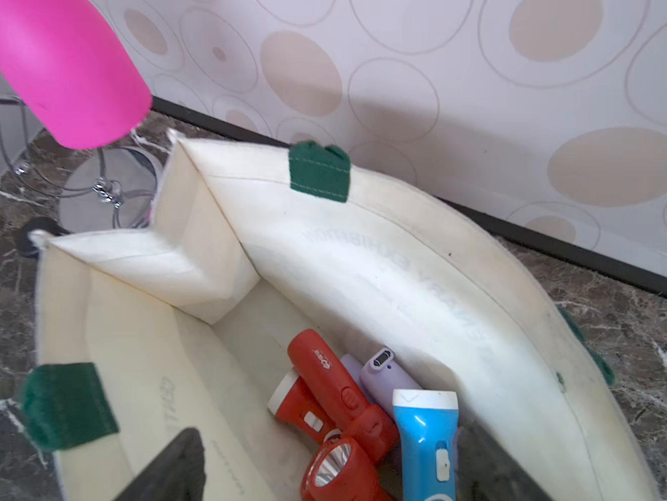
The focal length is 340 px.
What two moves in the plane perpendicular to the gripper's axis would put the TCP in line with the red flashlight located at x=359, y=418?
right: 0.9 inches and down: 6.0 inches
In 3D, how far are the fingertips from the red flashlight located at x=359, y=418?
about 8.0 inches
